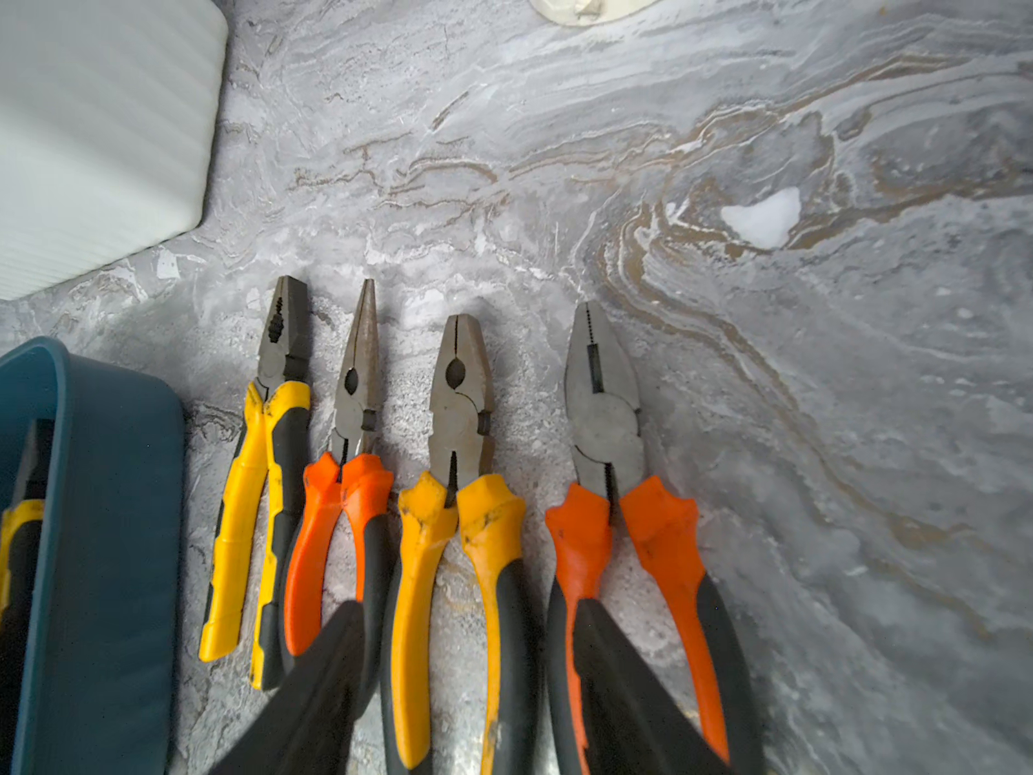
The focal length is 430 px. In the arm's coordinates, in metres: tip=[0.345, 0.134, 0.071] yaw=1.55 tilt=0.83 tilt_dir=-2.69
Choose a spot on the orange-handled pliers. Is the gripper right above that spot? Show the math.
Orange-handled pliers: at (347, 482)
Where the gripper would land: (545, 588)
Gap right in the picture ≈ -0.079 m
Gap up in the picture ≈ 0.031 m
Picture right, in the arm's axes = (cos(yaw), sin(yaw)) = (cos(1.55), sin(1.55)) = (0.021, 1.000)
Picture up, in the arm's axes = (-sin(yaw), cos(yaw)) = (-1.000, 0.021)
Move = gap right · picture right + gap up · picture up = -0.079 · (0.021, 1.000) + 0.031 · (-1.000, 0.021) = (-0.033, -0.078) m
Target = tip + move = (0.345, 0.134) + (-0.033, -0.078) = (0.312, 0.056) m
Distance to move = √((-0.033)² + (-0.078)²) = 0.085 m
Lined up (within 0.02 m)? 0.085 ≥ 0.02, so no
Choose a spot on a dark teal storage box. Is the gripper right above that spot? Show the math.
Dark teal storage box: at (98, 676)
Where the gripper would land: (545, 588)
Gap right in the picture ≈ -0.200 m
Gap up in the picture ≈ -0.047 m
Picture right, in the arm's axes = (cos(yaw), sin(yaw)) = (cos(1.55), sin(1.55)) = (0.021, 1.000)
Picture up, in the arm's axes = (-sin(yaw), cos(yaw)) = (-1.000, 0.021)
Move = gap right · picture right + gap up · picture up = -0.200 · (0.021, 1.000) + (-0.047) · (-1.000, 0.021) = (0.043, -0.201) m
Target = tip + move = (0.345, 0.134) + (0.043, -0.201) = (0.388, -0.067) m
Distance to move = √(0.043² + (-0.201)²) = 0.206 m
Lined up (within 0.02 m)? 0.206 ≥ 0.02, so no
